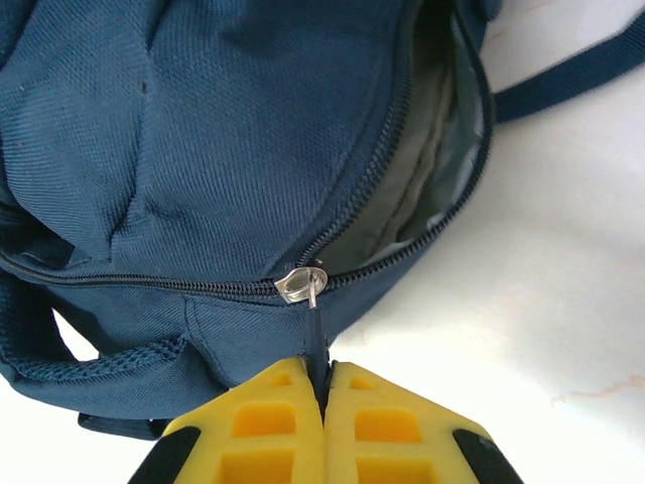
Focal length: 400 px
point 174,335 camera distance (metres):
0.131
Euclidean distance point 191,171 to point 38,97 (metres):
0.044
viewer distance to point 484,377 (metres):
0.163
sensor-to-point 203,343 distance (metres):
0.131
further back: point 44,425 or point 38,97:
point 44,425
est. distance point 174,335 to point 484,377 (metres):
0.123
